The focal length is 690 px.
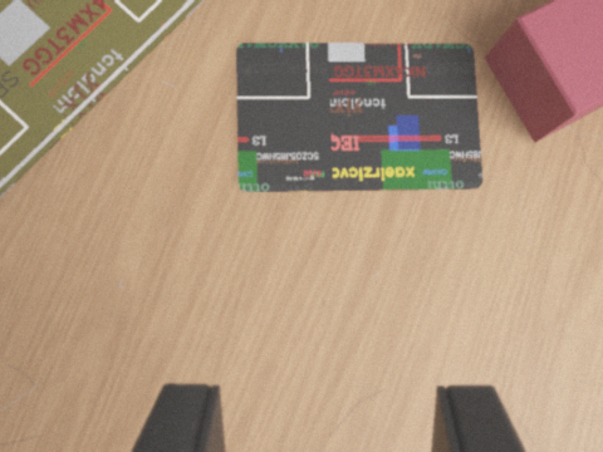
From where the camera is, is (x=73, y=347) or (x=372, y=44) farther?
(x=372, y=44)

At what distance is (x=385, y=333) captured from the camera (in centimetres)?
23.3

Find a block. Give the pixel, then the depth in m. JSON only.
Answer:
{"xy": [588, 55], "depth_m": 0.217}

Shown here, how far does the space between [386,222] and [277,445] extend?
0.271 feet

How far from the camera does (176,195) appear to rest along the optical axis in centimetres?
23.6

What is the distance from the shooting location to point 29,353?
0.739 feet

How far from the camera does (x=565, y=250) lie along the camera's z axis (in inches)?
9.52

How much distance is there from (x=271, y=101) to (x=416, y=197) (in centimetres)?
6.1

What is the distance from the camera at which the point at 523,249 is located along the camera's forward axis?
241 millimetres

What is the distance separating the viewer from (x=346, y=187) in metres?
0.239

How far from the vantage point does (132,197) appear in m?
0.235

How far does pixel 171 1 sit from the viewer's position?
0.236m

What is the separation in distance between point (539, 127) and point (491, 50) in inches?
1.26

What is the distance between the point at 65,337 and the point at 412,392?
11.6cm

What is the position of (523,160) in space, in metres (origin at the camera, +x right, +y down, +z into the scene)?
(0.079, -0.024, 0.246)

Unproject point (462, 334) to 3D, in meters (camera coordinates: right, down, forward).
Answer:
(0.055, 0.037, 0.235)

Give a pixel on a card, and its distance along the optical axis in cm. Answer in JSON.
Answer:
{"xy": [357, 117], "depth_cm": 24.4}
